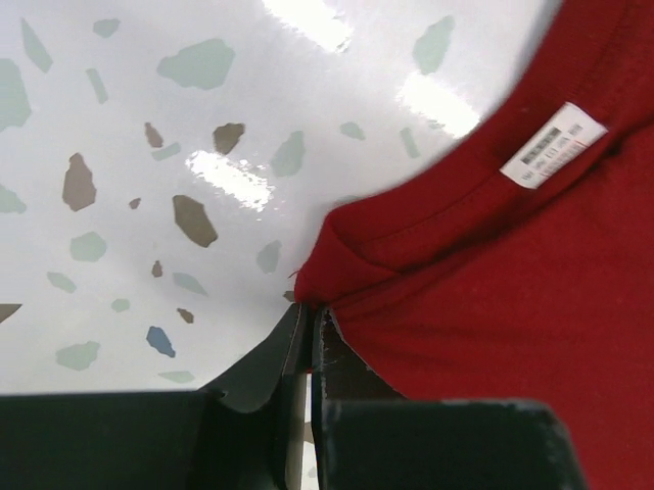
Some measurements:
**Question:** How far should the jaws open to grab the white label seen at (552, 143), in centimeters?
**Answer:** About 1.4 cm

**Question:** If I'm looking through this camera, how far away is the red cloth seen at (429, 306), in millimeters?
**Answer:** About 146 mm

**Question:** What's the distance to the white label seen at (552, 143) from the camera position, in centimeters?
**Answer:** About 12.3 cm

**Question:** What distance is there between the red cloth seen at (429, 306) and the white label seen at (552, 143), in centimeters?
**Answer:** About 6.8 cm

